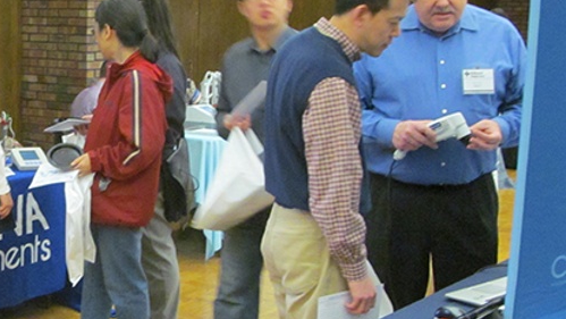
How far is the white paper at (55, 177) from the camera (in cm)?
349.2
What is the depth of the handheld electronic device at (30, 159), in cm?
431.2
